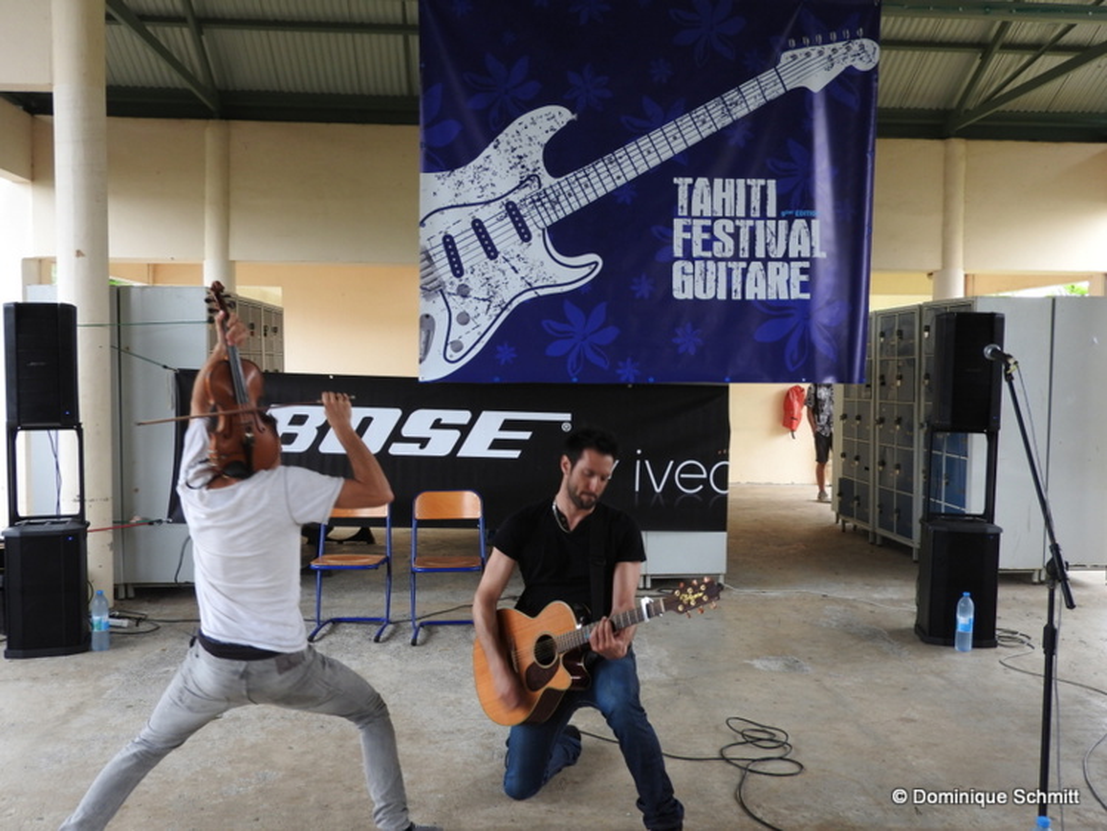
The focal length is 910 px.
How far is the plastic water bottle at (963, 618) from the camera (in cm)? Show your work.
Opposite edges: (966, 591), (963, 652)
True span ≈ 39.0 cm
Span in pixels = √((966 - 963)² + (652 - 591)²) = 61 px
Depth = focal length · true span / span in pixels = 910 · 39.0 / 61 = 581.8 cm
